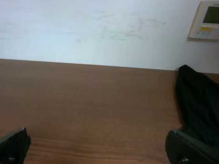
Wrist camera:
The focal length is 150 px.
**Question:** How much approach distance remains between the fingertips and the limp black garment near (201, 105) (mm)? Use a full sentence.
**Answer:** Along the gripper's pointing direction, the limp black garment near (201, 105) lies ahead of the fingertips by 256 mm.

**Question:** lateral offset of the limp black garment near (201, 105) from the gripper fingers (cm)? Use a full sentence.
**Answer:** Measured left/right from the fingertips, the limp black garment near (201, 105) sits 27.2 cm right.

